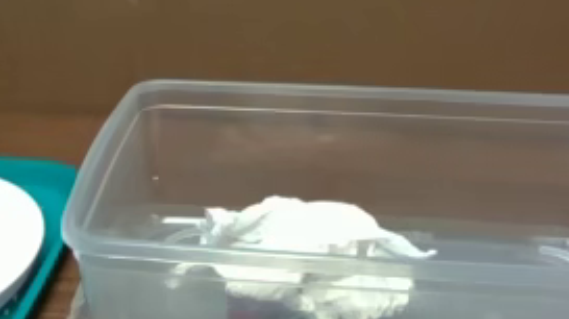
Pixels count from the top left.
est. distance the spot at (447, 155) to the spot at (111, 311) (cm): 24.4
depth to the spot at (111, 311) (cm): 28.1
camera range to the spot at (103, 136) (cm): 35.0
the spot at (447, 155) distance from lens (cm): 43.9
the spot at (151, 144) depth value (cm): 41.5
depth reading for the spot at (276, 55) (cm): 60.2
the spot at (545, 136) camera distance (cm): 43.0
